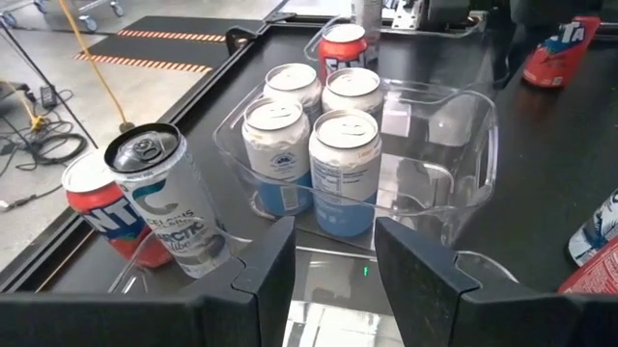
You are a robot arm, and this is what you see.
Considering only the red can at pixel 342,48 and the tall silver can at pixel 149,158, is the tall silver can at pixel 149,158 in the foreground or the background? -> The foreground.
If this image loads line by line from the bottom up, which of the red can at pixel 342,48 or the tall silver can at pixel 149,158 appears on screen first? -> The tall silver can.
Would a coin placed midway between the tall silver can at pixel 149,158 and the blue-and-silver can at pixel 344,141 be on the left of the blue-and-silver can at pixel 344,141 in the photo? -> Yes.
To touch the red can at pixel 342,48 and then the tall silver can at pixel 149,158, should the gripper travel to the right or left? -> Left.
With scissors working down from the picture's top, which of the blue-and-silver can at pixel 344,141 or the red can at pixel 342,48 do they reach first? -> The red can.
